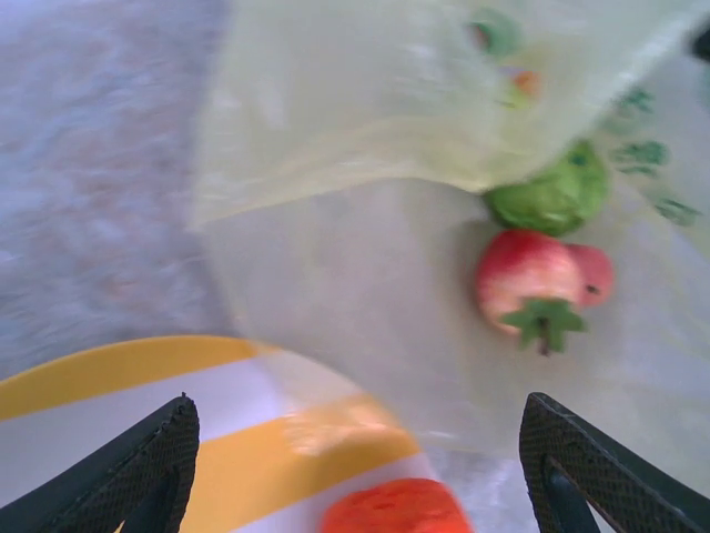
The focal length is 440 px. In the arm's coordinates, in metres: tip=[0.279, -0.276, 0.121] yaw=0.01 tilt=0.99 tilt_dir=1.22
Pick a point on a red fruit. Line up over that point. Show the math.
Red fruit: at (528, 282)
Where the gripper would land: (241, 439)
Gap right in the picture ~ 0.138 m
Gap up in the picture ~ 0.080 m
Picture right, in the arm's axes = (cos(yaw), sin(yaw)) = (cos(0.01), sin(0.01)) = (1.000, 0.010)
Picture up, in the arm's axes = (-sin(yaw), cos(yaw)) = (-0.010, 1.000)
Move = gap right * picture right + gap up * picture up = 0.138 * (1.000, 0.010) + 0.080 * (-0.010, 1.000) = (0.137, 0.081) m
New position = tip + move = (0.279, -0.276) + (0.137, 0.081) = (0.416, -0.195) m
Distance to move = sqrt(0.137**2 + 0.081**2) = 0.159 m
Lined up before the move (within 0.02 m)? 0.159 >= 0.02, so no
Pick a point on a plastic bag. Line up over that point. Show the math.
Plastic bag: at (348, 278)
Where the gripper would land: (241, 439)
Gap right in the picture ~ 0.052 m
Gap up in the picture ~ 0.083 m
Picture right, in the arm's axes = (cos(yaw), sin(yaw)) = (cos(0.01), sin(0.01)) = (1.000, 0.010)
Picture up, in the arm's axes = (-sin(yaw), cos(yaw)) = (-0.010, 1.000)
Move = gap right * picture right + gap up * picture up = 0.052 * (1.000, 0.010) + 0.083 * (-0.010, 1.000) = (0.051, 0.084) m
New position = tip + move = (0.279, -0.276) + (0.051, 0.084) = (0.330, -0.192) m
Distance to move = sqrt(0.051**2 + 0.084**2) = 0.098 m
Lined up before the move (within 0.02 m)? 0.098 >= 0.02, so no
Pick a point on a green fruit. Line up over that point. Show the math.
Green fruit: at (566, 194)
Where the gripper would land: (241, 439)
Gap right in the picture ~ 0.167 m
Gap up in the picture ~ 0.136 m
Picture right, in the arm's axes = (cos(yaw), sin(yaw)) = (cos(0.01), sin(0.01)) = (1.000, 0.010)
Picture up, in the arm's axes = (-sin(yaw), cos(yaw)) = (-0.010, 1.000)
Move = gap right * picture right + gap up * picture up = 0.167 * (1.000, 0.010) + 0.136 * (-0.010, 1.000) = (0.166, 0.138) m
New position = tip + move = (0.279, -0.276) + (0.166, 0.138) = (0.445, -0.138) m
Distance to move = sqrt(0.166**2 + 0.138**2) = 0.216 m
Lined up before the move (within 0.02 m)? 0.216 >= 0.02, so no
